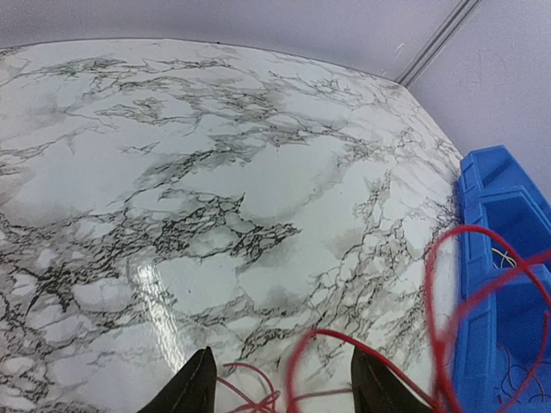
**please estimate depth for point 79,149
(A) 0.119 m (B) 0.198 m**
(B)

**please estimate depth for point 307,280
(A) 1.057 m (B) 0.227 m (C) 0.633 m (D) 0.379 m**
(B)

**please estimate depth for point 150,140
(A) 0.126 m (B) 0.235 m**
(B)

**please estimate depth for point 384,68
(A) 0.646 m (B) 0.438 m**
(A)

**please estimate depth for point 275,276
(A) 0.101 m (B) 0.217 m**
(B)

